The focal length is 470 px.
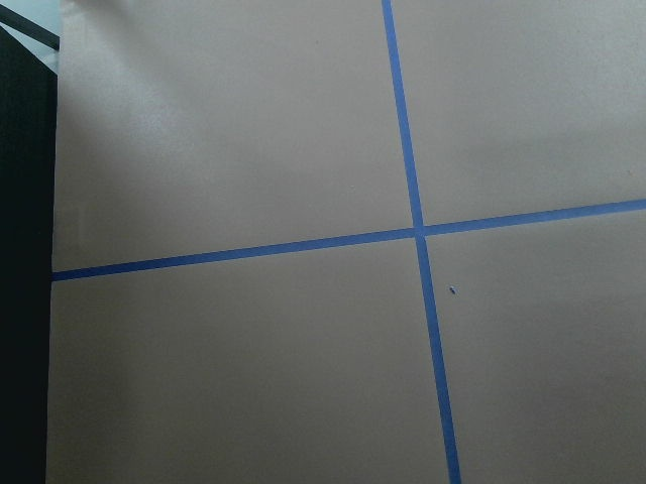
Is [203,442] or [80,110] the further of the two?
[80,110]

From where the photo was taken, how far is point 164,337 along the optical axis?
1.561 feet

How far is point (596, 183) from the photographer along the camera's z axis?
0.450 metres

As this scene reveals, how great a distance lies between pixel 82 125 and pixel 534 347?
53.8 centimetres

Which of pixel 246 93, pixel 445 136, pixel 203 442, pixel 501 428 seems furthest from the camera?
pixel 246 93

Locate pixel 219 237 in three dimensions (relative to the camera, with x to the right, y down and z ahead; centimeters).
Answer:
(-10.9, -0.8, 49.1)

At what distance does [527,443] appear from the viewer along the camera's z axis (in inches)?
16.17

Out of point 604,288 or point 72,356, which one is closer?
point 604,288

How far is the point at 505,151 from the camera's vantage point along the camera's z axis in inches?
18.46

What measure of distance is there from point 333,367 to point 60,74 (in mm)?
472

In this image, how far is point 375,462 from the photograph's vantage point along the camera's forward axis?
0.424m

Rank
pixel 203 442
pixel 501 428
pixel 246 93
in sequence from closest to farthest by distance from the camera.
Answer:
1. pixel 501 428
2. pixel 203 442
3. pixel 246 93

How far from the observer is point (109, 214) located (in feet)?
1.685

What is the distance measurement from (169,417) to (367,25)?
462 mm

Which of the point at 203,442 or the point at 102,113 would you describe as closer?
the point at 203,442

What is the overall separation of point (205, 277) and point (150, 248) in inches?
2.76

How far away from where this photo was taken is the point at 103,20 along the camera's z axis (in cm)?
57.1

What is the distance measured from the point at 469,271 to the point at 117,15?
0.510 metres

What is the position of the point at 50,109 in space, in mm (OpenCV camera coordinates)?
(-321, -160, 551)

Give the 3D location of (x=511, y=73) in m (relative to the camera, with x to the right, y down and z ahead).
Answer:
(0.194, -0.178, 0.486)

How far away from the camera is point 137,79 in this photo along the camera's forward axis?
21.51 inches

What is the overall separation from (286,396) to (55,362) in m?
0.247

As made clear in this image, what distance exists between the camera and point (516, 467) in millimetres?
408
